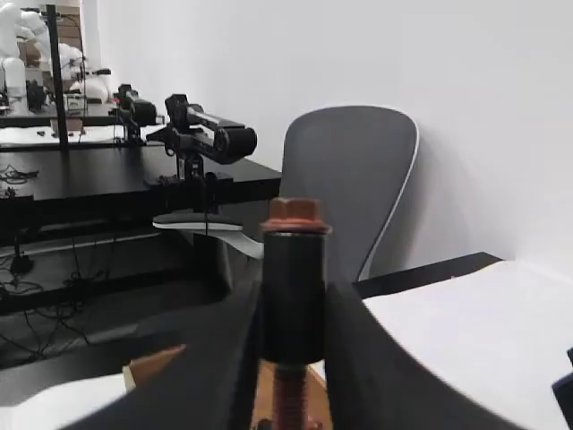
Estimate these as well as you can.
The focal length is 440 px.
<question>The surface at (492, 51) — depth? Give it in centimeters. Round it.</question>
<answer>That's 81 centimeters.</answer>
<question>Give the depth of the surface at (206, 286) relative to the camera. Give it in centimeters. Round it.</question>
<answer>About 219 centimeters from the camera.</answer>
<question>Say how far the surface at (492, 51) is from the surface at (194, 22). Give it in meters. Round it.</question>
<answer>Roughly 1.56 meters in a straight line.</answer>
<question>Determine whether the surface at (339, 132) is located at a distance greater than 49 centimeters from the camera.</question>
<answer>Yes</answer>
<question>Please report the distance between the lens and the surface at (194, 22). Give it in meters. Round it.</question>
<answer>Close to 2.04 meters.</answer>
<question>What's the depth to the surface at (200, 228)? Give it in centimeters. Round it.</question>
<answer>It's 123 centimeters away.</answer>
